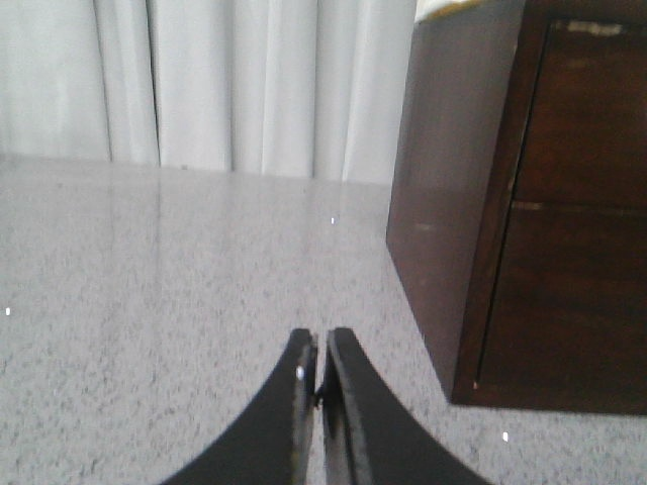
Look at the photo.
1. In the wrist cam view, is the drawer @ (584, 151) up or down from where the gripper points, and by how much?
up 21 millimeters
2. how far do the fingers have to go forward to get to the drawer @ (584, 151)
130 millimeters
3. Checking alignment with the drawer @ (584, 151): does the arm go left or right?
right
